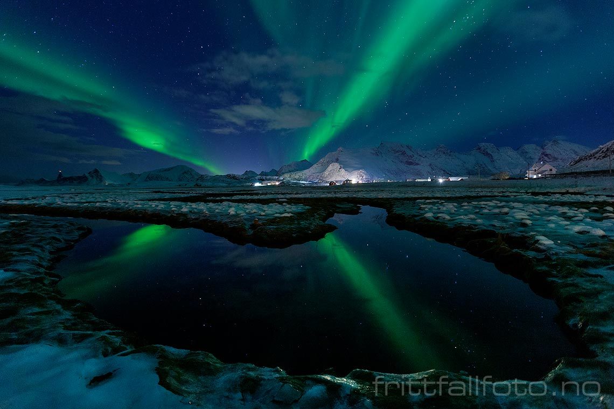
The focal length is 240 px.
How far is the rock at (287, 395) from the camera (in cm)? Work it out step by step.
Opposite edges: (274, 395), (302, 394)
Real size ≈ 29.2 cm
Size in pixels = √((302 - 274)² + (395 - 394)²) = 28 px
Depth = focal length × real size / size in pixels = 240 × 29.2 / 28 = 250.3 cm
